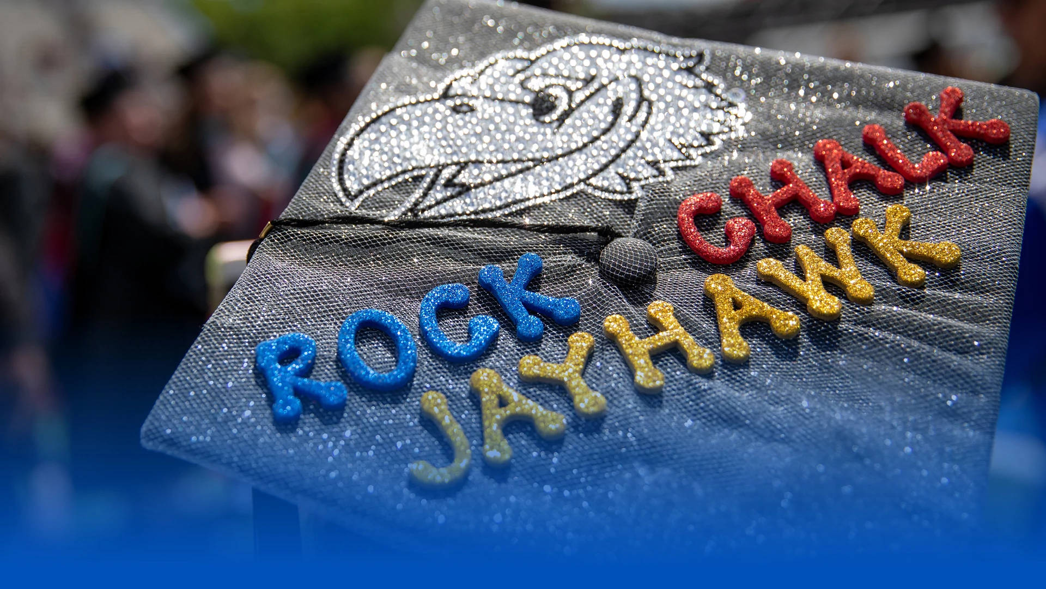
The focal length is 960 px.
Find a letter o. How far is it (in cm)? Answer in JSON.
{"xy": [362, 366], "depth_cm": 29.0}
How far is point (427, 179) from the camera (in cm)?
33.6
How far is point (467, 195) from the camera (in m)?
0.332
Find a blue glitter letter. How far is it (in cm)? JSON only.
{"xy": [527, 299], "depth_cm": 30.4}
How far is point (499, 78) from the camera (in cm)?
35.6
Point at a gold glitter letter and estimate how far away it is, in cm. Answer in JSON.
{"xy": [656, 346], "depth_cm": 29.4}
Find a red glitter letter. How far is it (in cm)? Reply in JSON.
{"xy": [955, 127], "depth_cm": 33.0}
